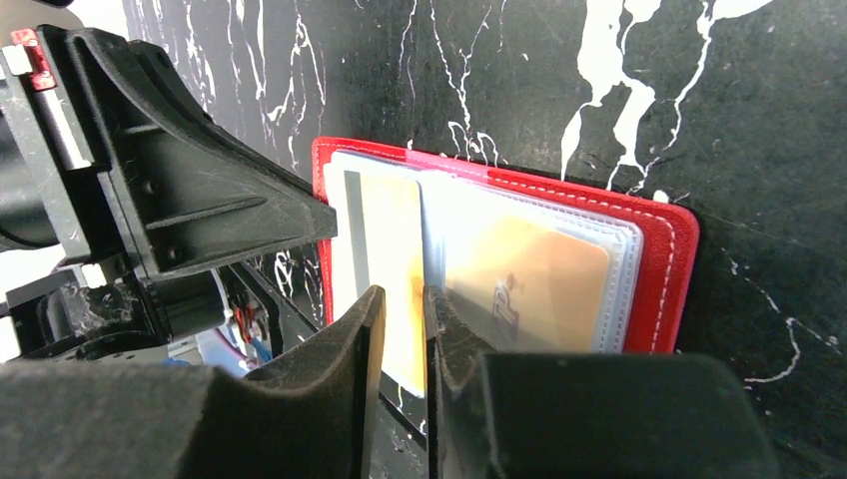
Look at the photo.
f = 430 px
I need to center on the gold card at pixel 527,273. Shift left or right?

right

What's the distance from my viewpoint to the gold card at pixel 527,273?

12.4 centimeters

